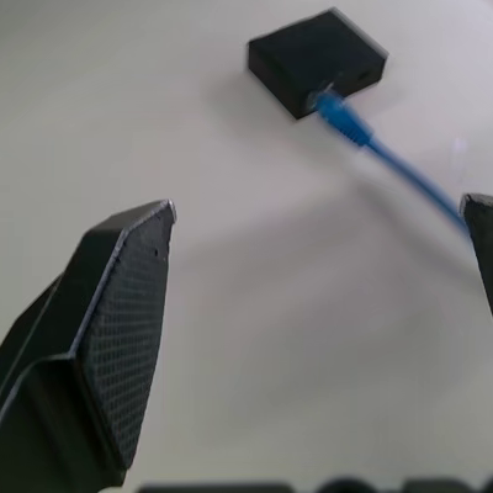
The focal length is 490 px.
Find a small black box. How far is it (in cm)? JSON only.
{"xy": [318, 52], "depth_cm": 23.3}
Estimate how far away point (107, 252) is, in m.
0.071
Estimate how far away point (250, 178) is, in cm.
20.8
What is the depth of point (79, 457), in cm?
6.4
